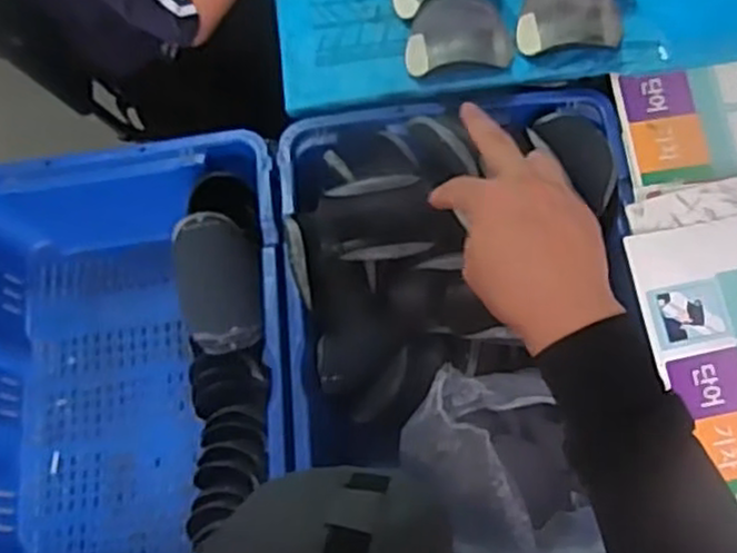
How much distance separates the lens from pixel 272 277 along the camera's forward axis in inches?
39.62

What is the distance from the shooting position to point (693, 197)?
0.902 metres

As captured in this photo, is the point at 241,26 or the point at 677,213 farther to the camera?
the point at 241,26

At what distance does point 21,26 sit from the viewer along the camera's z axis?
4.447ft

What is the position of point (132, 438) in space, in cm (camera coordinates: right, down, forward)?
(-31.0, 22.9, 116.3)

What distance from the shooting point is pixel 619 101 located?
1.010m

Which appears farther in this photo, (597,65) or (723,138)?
(597,65)

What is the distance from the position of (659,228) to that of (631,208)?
0.045 meters

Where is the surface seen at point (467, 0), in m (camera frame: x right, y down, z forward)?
(0.141, -0.362, 1.084)

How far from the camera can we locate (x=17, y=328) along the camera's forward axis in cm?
124.7

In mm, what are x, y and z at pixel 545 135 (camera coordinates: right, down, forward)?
(226, -177, 985)

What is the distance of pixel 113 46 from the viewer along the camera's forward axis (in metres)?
1.403

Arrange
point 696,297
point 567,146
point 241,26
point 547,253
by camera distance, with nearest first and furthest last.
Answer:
point 547,253, point 696,297, point 567,146, point 241,26

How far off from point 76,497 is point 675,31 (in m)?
1.020

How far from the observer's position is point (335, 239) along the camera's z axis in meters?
0.976

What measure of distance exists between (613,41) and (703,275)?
36.3 centimetres

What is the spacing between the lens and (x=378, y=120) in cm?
106.2

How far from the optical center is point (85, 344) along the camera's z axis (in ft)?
4.056

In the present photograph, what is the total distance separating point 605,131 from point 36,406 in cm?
87.5

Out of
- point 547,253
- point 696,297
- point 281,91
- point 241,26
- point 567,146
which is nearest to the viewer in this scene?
point 547,253

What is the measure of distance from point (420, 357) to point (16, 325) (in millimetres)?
609

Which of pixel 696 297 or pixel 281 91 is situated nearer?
pixel 696 297

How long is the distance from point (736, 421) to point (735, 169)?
12.59 inches
